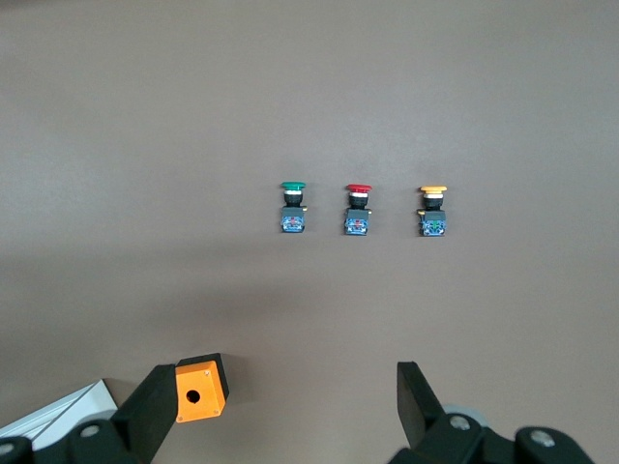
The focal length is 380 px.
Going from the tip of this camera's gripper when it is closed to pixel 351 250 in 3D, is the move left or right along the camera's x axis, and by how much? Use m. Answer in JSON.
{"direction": "right", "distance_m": 0.076}

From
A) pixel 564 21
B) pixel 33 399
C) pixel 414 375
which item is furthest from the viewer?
pixel 33 399

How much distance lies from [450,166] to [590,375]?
0.43m

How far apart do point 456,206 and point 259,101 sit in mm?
357

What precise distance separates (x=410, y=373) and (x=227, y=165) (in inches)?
20.58

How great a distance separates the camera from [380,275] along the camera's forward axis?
620 mm

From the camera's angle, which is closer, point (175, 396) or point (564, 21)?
point (175, 396)

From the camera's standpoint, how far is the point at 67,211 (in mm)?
618

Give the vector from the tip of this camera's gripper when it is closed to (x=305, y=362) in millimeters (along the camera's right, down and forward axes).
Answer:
(-1, 162, 476)

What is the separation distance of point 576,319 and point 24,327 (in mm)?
941

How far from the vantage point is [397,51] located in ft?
1.89

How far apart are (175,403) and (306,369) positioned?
1.706 feet

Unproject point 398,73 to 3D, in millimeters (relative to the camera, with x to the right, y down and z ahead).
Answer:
(136, -249, 581)

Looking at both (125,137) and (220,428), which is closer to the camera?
(125,137)

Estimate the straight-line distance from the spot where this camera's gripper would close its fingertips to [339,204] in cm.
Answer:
46.0

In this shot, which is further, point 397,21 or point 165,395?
point 397,21

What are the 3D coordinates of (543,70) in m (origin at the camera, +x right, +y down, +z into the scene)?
(0.359, -0.254, 0.576)

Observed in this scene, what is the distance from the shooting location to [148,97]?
593 mm

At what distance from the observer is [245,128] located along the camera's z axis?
59.6 centimetres

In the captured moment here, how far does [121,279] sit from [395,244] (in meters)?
0.46

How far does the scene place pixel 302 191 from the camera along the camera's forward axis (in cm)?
60.3

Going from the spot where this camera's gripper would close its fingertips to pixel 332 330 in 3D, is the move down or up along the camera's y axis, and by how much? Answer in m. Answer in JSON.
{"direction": "down", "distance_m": 0.103}

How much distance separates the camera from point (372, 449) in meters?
0.66

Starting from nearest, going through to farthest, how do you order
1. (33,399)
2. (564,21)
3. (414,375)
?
(414,375) → (564,21) → (33,399)

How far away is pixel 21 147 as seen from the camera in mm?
607

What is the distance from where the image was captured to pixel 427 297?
2.041 feet

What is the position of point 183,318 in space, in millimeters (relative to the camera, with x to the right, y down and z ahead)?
(-219, 145, 635)
